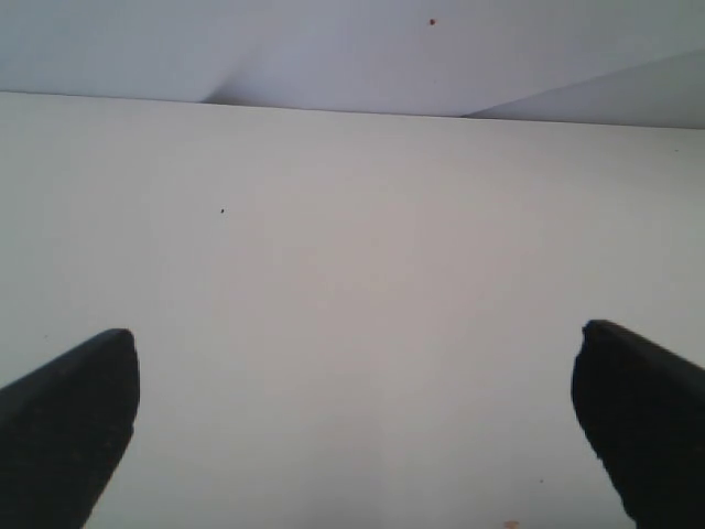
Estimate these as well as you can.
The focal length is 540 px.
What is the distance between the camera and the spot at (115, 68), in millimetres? ~368 millimetres
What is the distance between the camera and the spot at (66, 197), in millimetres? ~298 millimetres
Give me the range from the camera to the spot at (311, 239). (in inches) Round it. ~11 inches
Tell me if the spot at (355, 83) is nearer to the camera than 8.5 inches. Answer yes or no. no
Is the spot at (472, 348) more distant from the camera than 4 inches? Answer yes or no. yes
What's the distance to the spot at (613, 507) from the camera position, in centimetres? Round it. ~19 centimetres
